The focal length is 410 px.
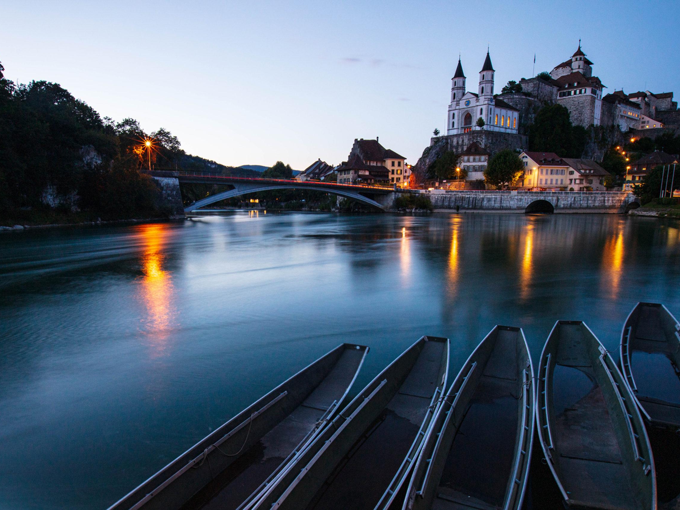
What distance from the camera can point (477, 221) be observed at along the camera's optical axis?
57369 millimetres

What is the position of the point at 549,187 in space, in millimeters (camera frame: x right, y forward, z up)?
(40711, 79378, 13112)

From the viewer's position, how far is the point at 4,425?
6.94 metres

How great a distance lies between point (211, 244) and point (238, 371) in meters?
27.0

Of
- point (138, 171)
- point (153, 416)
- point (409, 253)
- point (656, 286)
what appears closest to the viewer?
point (153, 416)

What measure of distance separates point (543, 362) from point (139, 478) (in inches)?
261

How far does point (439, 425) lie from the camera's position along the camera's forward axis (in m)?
4.99

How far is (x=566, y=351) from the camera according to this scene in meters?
8.25

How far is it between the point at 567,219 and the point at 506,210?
16.5m

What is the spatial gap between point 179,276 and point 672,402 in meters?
19.7

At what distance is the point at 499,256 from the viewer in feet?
86.2

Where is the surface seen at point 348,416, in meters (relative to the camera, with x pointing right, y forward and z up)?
(0.11, 5.20, -2.07)

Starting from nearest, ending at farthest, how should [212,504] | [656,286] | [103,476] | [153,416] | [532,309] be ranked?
[212,504], [103,476], [153,416], [532,309], [656,286]

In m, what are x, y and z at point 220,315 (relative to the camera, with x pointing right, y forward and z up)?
(-4.12, 13.92, -2.07)

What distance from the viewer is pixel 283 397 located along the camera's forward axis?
5.71m

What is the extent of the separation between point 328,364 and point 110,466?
348cm

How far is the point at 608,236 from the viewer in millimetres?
36999

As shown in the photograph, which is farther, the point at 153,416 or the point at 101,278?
the point at 101,278

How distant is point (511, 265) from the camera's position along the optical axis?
23.2 meters

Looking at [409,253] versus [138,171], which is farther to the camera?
[138,171]

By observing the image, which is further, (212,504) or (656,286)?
(656,286)

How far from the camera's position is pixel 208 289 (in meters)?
17.8

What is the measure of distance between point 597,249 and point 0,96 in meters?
52.8
